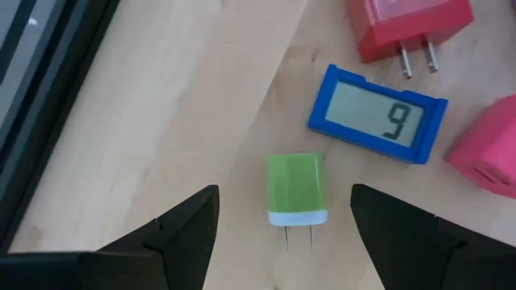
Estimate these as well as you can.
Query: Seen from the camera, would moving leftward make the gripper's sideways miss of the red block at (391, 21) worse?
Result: yes
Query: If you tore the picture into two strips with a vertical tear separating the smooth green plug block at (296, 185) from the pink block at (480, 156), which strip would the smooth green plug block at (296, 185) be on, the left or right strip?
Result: left
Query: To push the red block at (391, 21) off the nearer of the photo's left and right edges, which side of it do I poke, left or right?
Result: left
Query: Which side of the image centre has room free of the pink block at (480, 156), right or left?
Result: left
